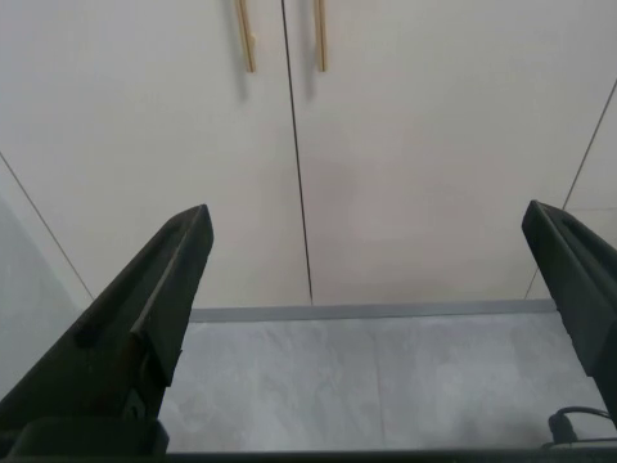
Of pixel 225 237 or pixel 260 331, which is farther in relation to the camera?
pixel 260 331

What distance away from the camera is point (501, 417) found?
68.7cm

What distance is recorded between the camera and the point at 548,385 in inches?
28.29

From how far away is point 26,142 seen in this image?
54.7 centimetres

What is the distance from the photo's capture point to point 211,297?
75.2cm

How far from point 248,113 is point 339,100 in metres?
0.11

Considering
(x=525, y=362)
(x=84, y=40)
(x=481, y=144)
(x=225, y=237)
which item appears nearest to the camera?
(x=84, y=40)

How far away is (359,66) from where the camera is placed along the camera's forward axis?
1.596 ft

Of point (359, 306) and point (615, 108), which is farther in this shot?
point (359, 306)

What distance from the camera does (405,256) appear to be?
68.7cm

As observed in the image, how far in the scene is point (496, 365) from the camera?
756mm

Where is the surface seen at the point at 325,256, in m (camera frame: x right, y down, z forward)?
(0.029, 0.042, 0.689)

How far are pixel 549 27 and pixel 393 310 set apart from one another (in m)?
0.56

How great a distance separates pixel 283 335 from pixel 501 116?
0.56m

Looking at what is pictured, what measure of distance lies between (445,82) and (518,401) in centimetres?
56.2

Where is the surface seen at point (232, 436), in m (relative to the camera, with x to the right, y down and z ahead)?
(-0.127, 0.343, 0.700)

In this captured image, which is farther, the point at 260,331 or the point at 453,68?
the point at 260,331

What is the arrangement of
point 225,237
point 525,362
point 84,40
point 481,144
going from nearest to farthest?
point 84,40, point 481,144, point 225,237, point 525,362

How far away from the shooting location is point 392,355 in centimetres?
78.9

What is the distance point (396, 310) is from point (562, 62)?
525mm

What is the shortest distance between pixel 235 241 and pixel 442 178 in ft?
1.08

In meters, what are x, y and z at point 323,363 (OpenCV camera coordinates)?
(0.029, 0.250, 0.788)

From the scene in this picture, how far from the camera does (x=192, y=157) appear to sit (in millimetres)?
566
